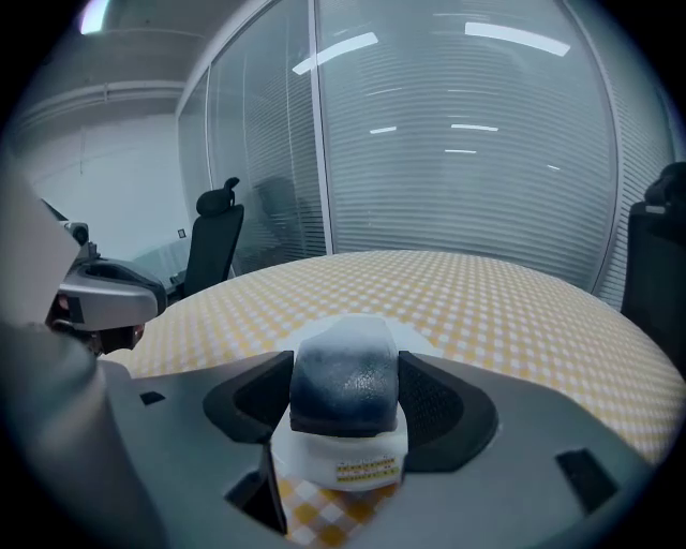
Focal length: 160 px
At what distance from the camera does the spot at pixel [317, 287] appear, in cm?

27.0

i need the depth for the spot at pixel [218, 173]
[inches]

35.2

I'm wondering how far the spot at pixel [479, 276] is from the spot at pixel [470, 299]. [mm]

105

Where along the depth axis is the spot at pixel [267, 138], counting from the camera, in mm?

605

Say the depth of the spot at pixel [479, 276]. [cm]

26.2

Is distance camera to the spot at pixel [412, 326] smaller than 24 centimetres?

Yes.

